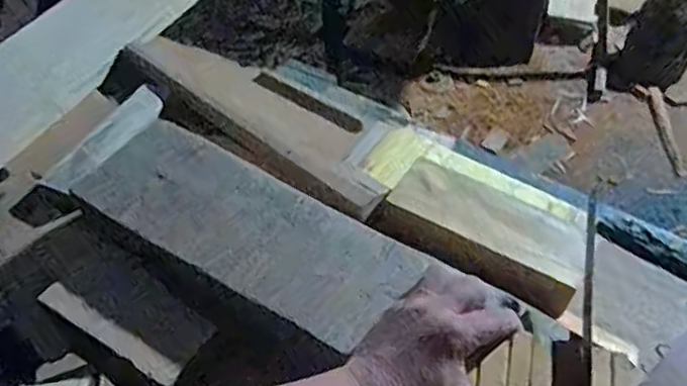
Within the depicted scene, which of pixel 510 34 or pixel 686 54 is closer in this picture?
pixel 686 54

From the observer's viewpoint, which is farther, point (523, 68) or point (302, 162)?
point (523, 68)

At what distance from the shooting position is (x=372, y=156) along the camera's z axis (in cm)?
66.9

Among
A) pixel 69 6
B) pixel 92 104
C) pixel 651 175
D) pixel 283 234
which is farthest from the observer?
pixel 651 175

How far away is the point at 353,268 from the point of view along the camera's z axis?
0.505 meters

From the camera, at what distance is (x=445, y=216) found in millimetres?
580

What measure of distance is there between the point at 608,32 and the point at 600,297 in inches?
61.84

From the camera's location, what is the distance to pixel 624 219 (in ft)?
2.167

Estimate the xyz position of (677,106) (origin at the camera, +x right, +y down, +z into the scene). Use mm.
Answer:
(990, -256, 1890)

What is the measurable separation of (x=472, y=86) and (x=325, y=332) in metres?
1.510

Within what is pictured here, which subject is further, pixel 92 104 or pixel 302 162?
pixel 92 104

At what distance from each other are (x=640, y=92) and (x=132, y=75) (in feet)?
5.095

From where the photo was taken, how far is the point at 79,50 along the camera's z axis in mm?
806

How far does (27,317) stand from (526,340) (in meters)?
0.439

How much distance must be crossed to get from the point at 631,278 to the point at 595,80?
4.669ft

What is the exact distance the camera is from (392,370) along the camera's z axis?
401mm

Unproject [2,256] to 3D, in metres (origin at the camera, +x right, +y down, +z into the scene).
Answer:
(-0.333, 0.062, 0.623)

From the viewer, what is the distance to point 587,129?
1.744m

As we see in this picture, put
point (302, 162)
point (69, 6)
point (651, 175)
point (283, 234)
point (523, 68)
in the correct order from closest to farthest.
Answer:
point (283, 234), point (302, 162), point (69, 6), point (651, 175), point (523, 68)

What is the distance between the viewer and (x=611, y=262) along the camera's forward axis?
59.5 cm

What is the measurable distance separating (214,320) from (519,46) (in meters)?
1.695

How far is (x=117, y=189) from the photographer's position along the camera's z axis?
57.6 cm

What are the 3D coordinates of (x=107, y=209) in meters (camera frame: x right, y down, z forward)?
(-0.209, 0.015, 0.565)
